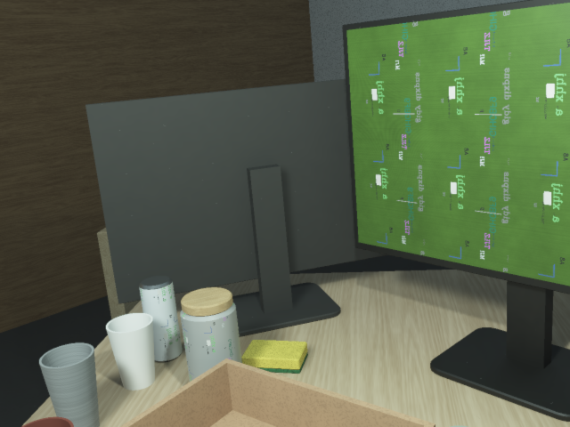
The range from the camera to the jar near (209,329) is 81 cm.
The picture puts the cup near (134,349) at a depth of 87 cm.
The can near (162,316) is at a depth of 95 cm.
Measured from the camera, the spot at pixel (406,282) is 122 cm away.
